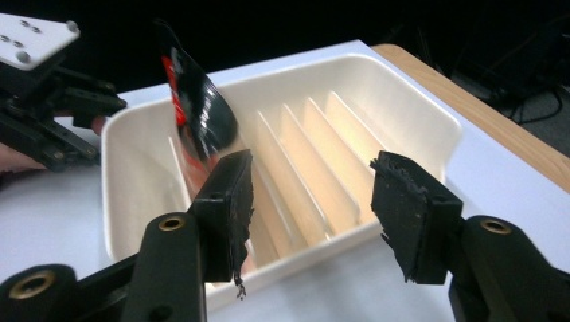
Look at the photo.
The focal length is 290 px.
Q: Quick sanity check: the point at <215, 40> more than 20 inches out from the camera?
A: Yes.
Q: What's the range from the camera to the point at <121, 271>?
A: Approx. 2.6 inches.
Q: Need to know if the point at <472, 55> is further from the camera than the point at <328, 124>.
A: Yes.
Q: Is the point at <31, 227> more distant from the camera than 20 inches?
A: No.
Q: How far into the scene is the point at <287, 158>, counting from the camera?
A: Approx. 10.5 inches.
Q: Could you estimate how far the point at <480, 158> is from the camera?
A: Approx. 12.1 inches.
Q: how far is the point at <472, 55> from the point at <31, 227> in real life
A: Approx. 57.2 inches.
